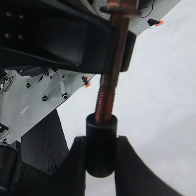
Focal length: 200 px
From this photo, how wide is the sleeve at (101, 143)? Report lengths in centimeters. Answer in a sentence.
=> For the sleeve at (101, 143), the width is 1.6 centimeters.
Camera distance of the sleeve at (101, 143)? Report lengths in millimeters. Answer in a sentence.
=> In camera coordinates, the sleeve at (101, 143) has a depth of 103 millimeters.
